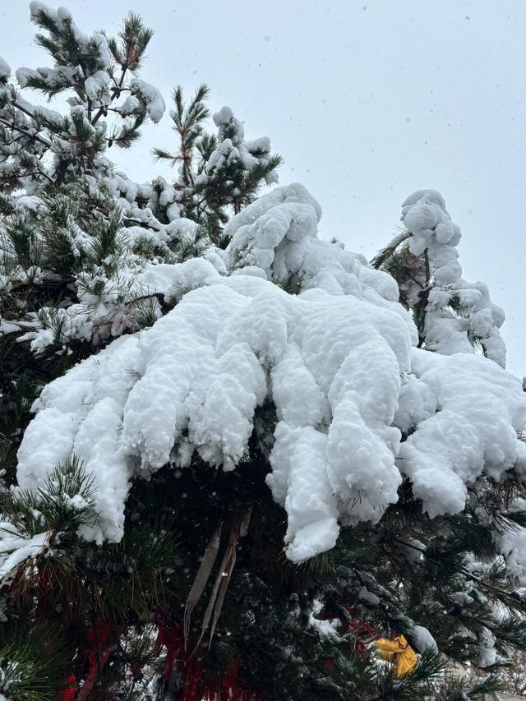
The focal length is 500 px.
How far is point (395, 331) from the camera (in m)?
1.210
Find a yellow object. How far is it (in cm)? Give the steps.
Position in the image: (398, 654)
Edges: (380, 638), (413, 668)
Apparent size = √((413 − 380)² + (668 − 638)²) = 45 px
True size ≈ 16.0 cm
Depth = focal length × true size ÷ apparent size = 500 × 16.0 ÷ 45 = 177.8 cm
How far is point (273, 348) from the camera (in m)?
1.180
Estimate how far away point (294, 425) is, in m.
1.096
